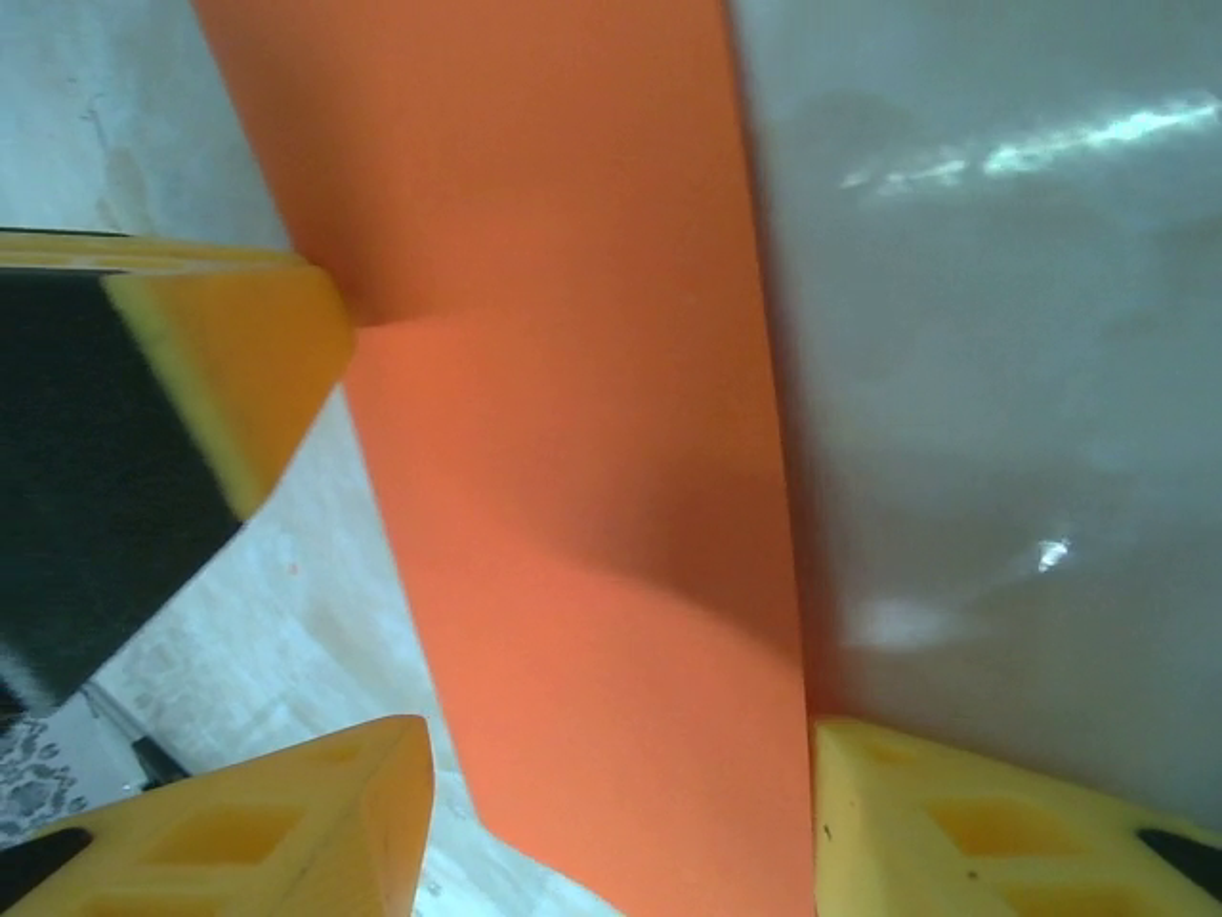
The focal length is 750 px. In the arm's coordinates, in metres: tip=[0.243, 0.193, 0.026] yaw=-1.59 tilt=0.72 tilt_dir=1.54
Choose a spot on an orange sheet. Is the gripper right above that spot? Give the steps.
Orange sheet: at (516, 176)
Spot straight below the gripper: (699, 677)
Error right in the image: about -0.030 m
Error up in the image: about 0.064 m
Image right, in the arm's axes = (cos(yaw), sin(yaw)) = (cos(-1.59), sin(-1.59)) = (-0.019, -1.000)
Image up, in the arm's axes = (-sin(yaw), cos(yaw)) = (1.000, -0.019)
Move = error right * image right + error up * image up = -0.030 * (-0.019, -1.000) + 0.064 * (1.000, -0.019) = (0.065, 0.029) m
Target = tip + move = (0.243, 0.193) + (0.065, 0.029) = (0.308, 0.222) m
Distance to move = sqrt(0.065^2 + 0.029^2) = 0.071 m
Lined up (within 0.02 m)? 0.071 >= 0.02, so no
